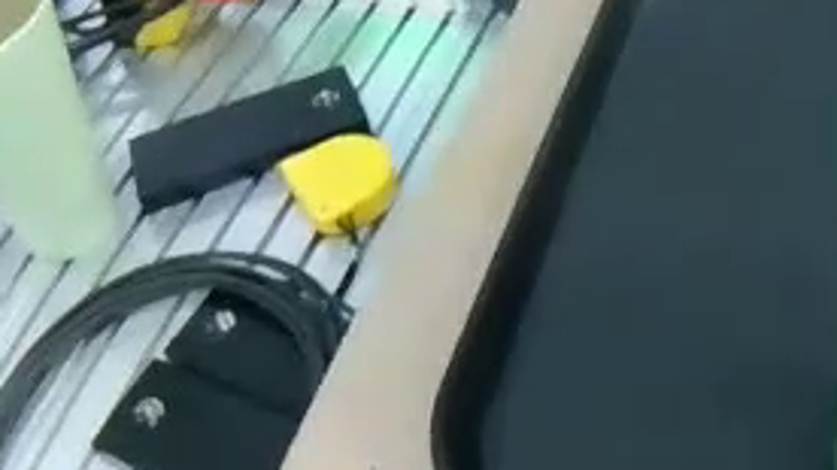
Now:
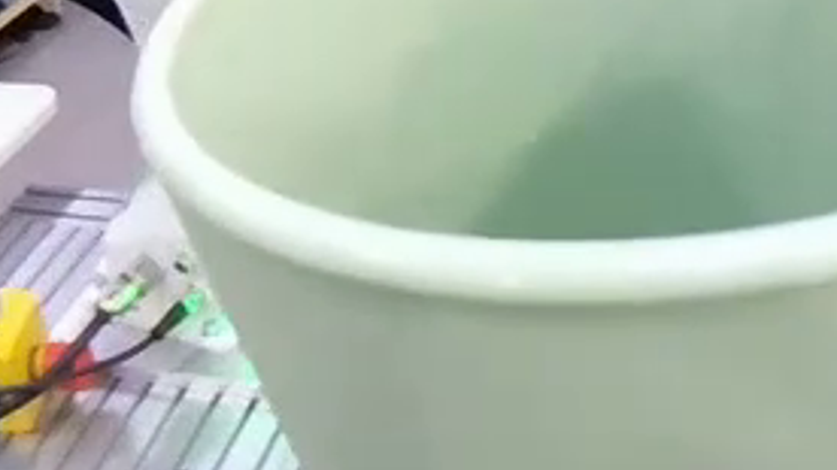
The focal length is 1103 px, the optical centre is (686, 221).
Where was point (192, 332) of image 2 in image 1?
out of view
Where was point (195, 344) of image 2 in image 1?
out of view
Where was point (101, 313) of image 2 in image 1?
out of view
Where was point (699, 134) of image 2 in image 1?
out of view
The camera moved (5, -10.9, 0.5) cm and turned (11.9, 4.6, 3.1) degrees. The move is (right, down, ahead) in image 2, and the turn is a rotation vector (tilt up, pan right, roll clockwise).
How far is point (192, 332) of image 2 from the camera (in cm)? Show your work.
Same point in image 1: out of view, so can't triangulate
Depth by eye: about 73.7 cm
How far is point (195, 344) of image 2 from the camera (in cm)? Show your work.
Same point in image 1: out of view, so can't triangulate
Depth by eye: about 73.9 cm
